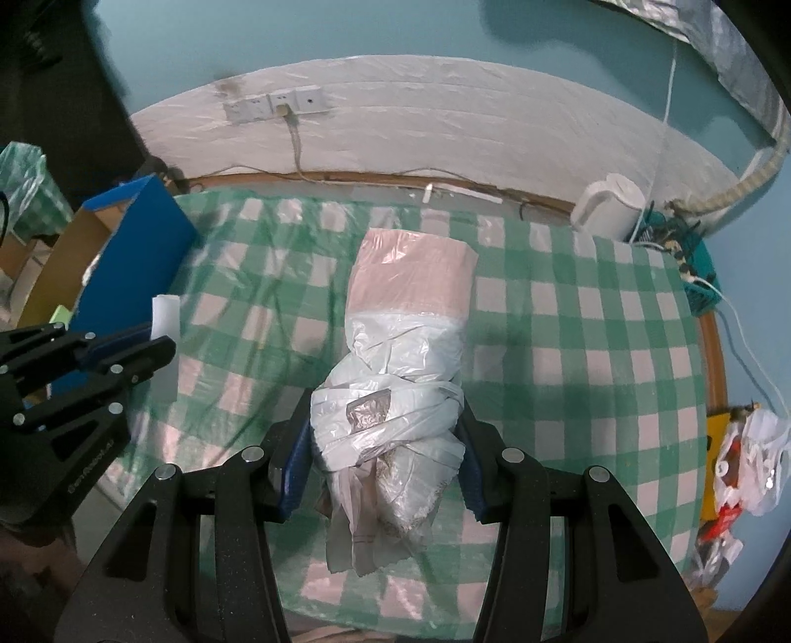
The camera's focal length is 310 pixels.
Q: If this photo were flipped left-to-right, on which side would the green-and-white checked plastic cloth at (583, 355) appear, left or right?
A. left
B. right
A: A.
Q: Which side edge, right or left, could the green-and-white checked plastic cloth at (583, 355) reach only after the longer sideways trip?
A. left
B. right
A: A.
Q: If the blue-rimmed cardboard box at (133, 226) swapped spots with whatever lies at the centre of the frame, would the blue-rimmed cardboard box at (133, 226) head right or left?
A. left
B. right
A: B.
